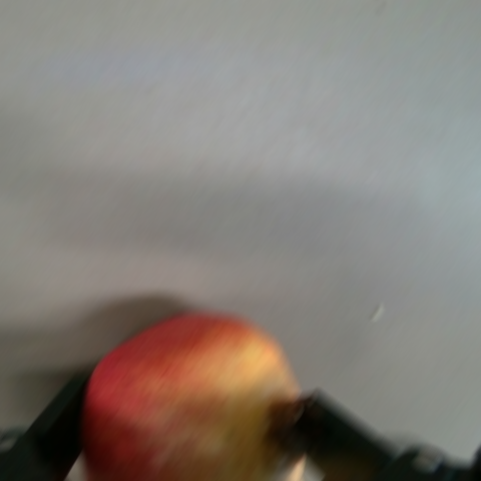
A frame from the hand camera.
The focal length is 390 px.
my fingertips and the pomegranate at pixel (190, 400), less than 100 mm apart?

Yes.

